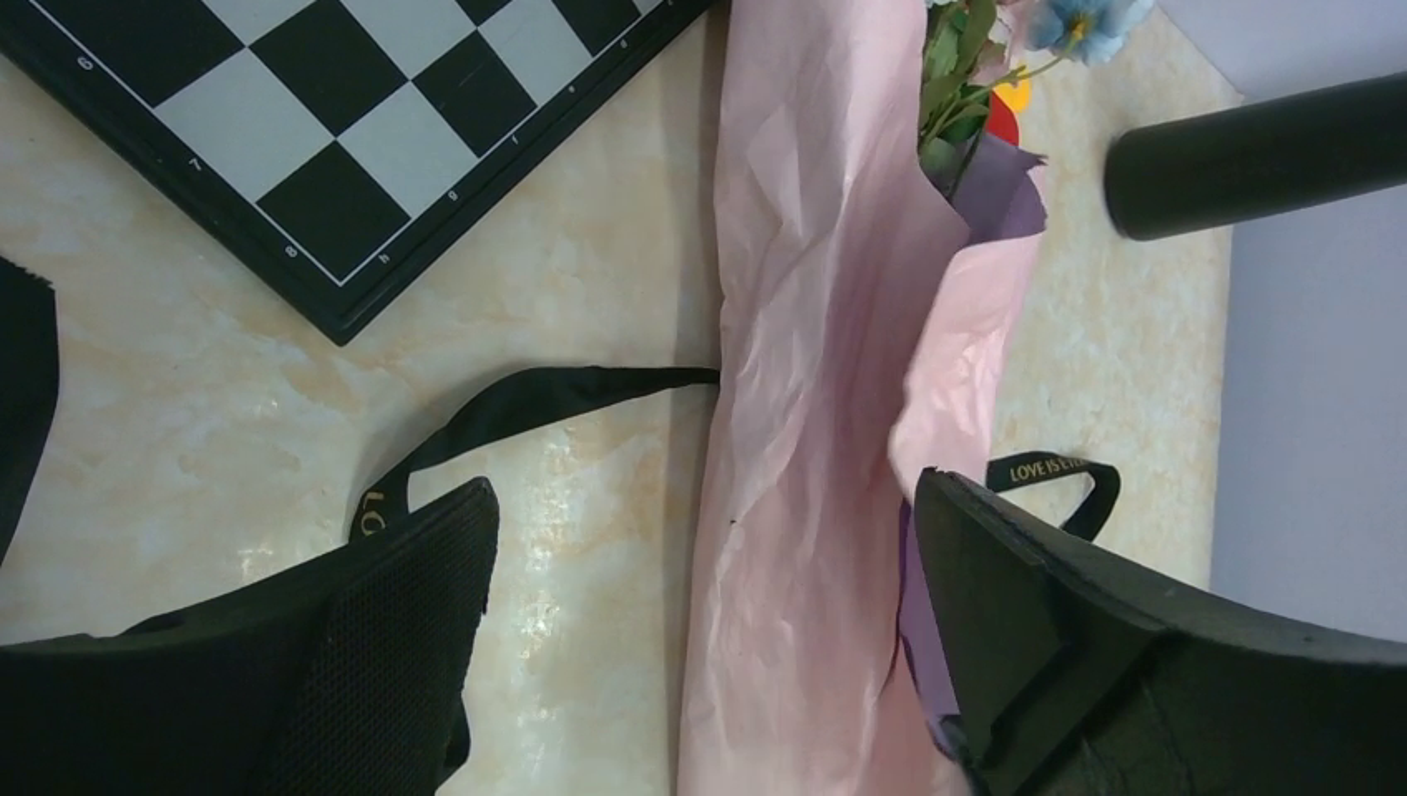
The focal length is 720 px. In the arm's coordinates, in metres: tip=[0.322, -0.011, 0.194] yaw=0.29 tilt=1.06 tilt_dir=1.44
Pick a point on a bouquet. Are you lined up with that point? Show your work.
Bouquet: pixel (959, 90)
Where the gripper would land if it went straight down: (459, 460)
Offset right in the image ~ 0.222 m
Offset up in the image ~ 0.188 m
Image right, in the arm's axes = (cos(yaw), sin(yaw)) = (cos(0.29), sin(0.29)) = (0.958, 0.286)
Image up, in the arm's axes = (-sin(yaw), cos(yaw)) = (-0.286, 0.958)
Move = offset right * image right + offset up * image up = 0.222 * (0.958, 0.286) + 0.188 * (-0.286, 0.958) = (0.159, 0.244) m
New position = tip + move = (0.322, -0.011) + (0.159, 0.244) = (0.481, 0.233) m
Length of the move = sqrt(0.159**2 + 0.244**2) = 0.291 m
Lined up (within 0.02 m)? 0.291 >= 0.02, so no
